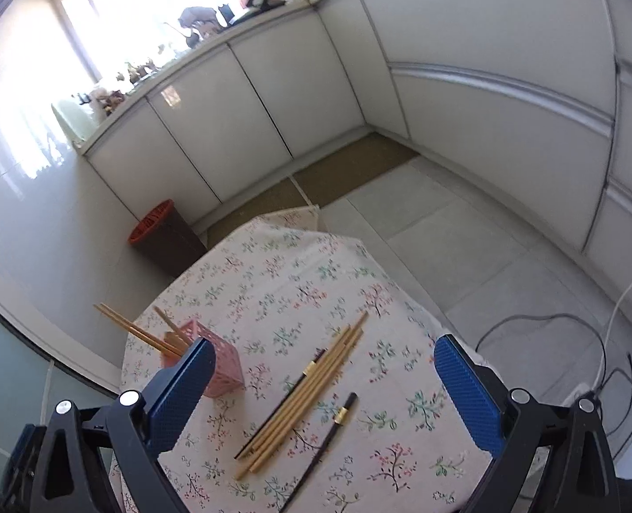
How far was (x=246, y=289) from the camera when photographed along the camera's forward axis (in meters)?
0.494

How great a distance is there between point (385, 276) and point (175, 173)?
42.44 inches

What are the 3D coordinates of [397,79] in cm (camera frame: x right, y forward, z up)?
(26.3, 73.2, 58.7)

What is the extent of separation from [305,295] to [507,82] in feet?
1.904

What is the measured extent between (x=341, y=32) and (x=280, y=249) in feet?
3.025

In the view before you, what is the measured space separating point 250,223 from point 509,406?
0.605 metres

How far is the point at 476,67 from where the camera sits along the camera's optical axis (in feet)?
1.353

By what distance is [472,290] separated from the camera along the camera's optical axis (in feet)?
1.857

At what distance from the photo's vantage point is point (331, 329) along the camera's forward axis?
363 mm

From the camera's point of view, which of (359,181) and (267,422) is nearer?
(267,422)

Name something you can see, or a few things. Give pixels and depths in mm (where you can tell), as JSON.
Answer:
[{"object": "lone dark chopstick", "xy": [319, 455], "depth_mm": 252}, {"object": "holder", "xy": [222, 362]}]

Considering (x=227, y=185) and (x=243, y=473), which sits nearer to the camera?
(x=243, y=473)

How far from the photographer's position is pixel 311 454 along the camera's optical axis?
25.7 centimetres

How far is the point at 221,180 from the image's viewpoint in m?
1.186

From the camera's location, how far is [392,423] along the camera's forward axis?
0.247 m

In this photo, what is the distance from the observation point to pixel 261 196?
1293 mm

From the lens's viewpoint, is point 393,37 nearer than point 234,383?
No

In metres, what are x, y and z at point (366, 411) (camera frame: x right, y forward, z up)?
(0.057, 0.269, -0.176)
